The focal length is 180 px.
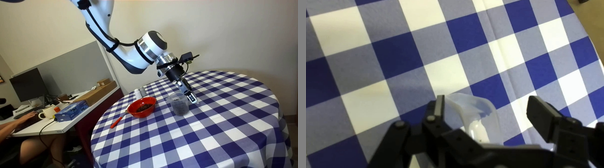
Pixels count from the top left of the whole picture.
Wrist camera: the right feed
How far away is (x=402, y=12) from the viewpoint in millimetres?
208

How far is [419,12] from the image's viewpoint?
21.4 centimetres

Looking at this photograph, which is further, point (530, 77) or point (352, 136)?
point (530, 77)

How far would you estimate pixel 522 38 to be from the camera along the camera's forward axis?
0.256m

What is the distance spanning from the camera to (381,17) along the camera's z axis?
200 millimetres

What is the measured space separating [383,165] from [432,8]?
18.6cm

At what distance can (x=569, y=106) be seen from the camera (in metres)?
0.270

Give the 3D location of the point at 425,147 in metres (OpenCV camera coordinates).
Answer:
(-0.019, 0.041, 0.118)

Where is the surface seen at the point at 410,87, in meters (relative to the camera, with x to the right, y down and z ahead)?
(-0.049, 0.004, 0.202)

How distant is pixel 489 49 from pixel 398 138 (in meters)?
0.173

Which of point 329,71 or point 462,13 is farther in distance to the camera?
point 462,13

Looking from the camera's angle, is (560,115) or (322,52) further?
(322,52)

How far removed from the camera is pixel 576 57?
28.4cm

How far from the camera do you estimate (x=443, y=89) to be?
0.214m

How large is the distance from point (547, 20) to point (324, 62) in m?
0.290

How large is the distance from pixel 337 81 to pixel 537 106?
18.6 cm

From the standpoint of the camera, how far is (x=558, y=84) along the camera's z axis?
0.878ft
